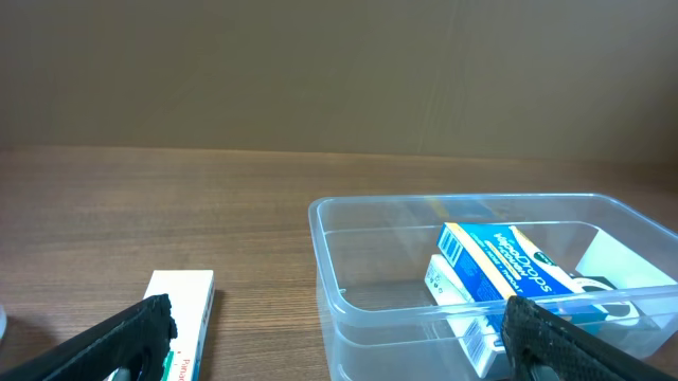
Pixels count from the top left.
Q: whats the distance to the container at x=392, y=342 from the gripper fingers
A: I'd put it at 135 mm.
